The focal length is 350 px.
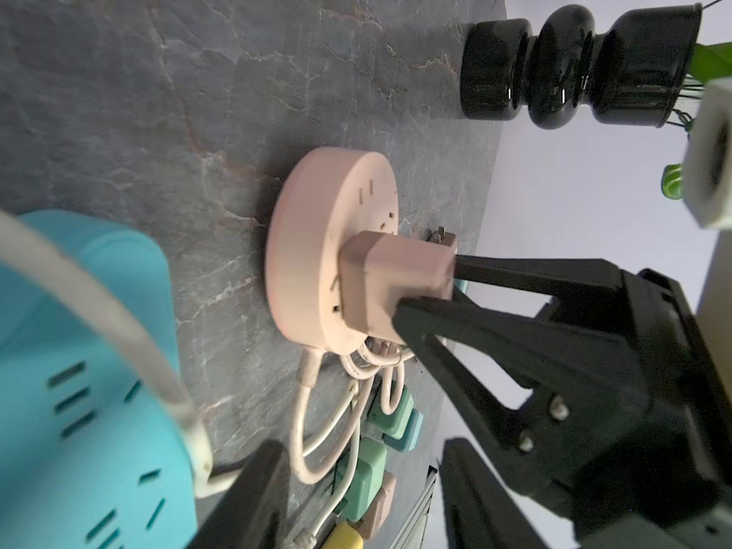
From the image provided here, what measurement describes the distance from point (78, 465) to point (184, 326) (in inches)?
2.39

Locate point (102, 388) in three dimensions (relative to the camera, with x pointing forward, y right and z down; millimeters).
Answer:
(82, -62, 25)

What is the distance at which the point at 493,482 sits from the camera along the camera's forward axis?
0.236 feet

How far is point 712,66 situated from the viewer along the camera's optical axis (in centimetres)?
25.9

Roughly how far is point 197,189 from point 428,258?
0.090m

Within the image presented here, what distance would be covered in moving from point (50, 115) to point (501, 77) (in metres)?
0.358

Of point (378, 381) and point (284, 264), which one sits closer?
point (284, 264)

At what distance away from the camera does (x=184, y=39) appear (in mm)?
112

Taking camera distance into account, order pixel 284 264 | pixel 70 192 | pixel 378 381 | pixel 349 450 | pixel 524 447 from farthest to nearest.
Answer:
1. pixel 378 381
2. pixel 349 450
3. pixel 284 264
4. pixel 524 447
5. pixel 70 192

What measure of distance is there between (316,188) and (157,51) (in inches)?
2.61

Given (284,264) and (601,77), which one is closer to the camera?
(284,264)

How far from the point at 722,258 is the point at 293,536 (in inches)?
10.90

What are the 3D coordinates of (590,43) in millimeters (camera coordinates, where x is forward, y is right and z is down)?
(306, 199, -193)

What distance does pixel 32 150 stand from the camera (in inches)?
3.39

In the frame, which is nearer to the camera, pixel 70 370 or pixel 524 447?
pixel 70 370

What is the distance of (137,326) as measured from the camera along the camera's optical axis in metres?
0.077

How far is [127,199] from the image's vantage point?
0.108 meters

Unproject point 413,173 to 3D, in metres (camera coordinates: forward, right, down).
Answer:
(0.299, 0.040, -0.082)

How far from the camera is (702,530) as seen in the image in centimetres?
8.6

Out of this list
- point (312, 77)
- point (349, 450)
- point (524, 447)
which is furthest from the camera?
point (349, 450)

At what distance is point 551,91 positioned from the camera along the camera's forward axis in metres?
0.324

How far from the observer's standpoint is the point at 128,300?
0.279 feet

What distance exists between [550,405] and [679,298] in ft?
0.254
